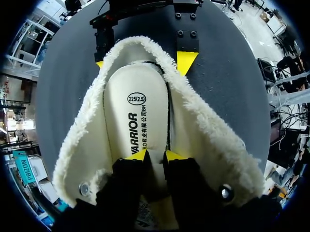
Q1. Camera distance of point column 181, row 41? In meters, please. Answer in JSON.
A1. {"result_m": 0.073}

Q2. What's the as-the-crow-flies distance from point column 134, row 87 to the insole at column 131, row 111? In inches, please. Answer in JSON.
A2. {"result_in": 0.8}

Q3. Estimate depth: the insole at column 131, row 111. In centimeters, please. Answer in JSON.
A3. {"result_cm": 8.9}

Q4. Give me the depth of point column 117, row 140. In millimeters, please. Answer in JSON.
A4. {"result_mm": 90}

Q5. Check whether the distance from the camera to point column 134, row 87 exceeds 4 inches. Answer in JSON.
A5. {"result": false}

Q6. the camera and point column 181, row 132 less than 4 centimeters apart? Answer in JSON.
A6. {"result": false}

